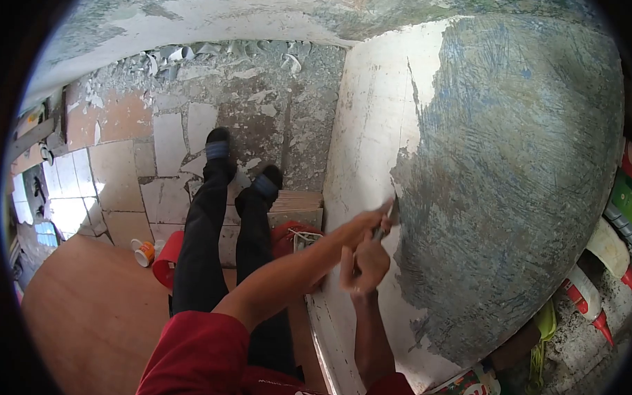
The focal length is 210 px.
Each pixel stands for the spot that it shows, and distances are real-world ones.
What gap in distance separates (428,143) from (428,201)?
0.345 feet

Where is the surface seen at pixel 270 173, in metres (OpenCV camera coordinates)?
(-0.206, -0.110, 0.947)

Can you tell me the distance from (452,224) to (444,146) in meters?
0.130

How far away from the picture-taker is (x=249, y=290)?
26.7 cm

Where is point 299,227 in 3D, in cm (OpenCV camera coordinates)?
(-6.6, 11.8, 83.4)

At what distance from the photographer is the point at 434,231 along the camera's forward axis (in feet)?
1.060

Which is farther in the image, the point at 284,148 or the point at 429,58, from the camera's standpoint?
the point at 284,148

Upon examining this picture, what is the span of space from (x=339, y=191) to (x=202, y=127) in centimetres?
63.7

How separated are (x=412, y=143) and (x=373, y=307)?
1.050ft

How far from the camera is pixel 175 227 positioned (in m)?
0.978

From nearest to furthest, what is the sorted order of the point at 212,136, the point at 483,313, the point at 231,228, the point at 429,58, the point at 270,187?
the point at 483,313 → the point at 429,58 → the point at 212,136 → the point at 270,187 → the point at 231,228

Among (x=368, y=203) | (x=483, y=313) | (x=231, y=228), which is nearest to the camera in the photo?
(x=483, y=313)

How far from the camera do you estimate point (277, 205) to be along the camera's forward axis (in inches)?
34.55

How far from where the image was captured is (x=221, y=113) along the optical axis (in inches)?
30.74

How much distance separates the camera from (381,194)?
0.493 metres

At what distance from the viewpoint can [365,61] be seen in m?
0.563

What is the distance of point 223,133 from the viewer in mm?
797

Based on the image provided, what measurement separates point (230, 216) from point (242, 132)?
412 millimetres

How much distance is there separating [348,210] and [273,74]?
61.3 cm

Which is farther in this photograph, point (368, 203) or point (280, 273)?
point (368, 203)

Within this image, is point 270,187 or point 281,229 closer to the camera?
point 281,229

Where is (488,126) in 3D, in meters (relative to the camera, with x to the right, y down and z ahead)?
(0.236, -0.104, 0.212)

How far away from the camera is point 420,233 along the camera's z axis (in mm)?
358
